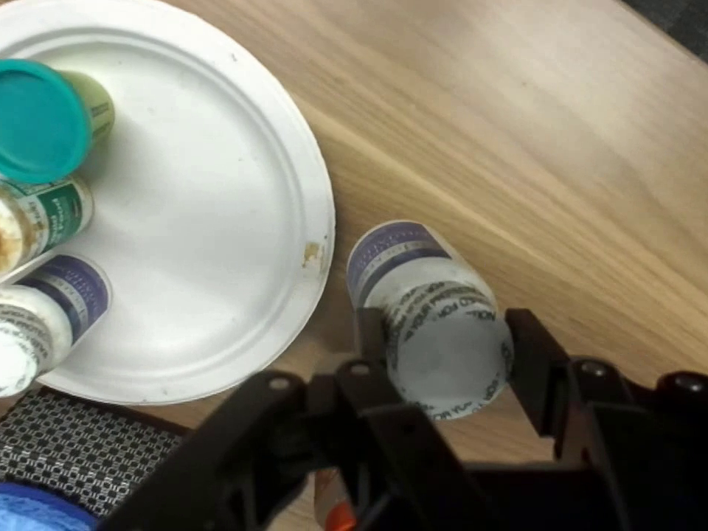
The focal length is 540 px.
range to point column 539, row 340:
14.3cm
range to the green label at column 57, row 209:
25.3cm
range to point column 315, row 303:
30.0cm
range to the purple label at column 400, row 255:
18.8cm
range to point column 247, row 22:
26.9cm
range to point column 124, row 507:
8.3cm
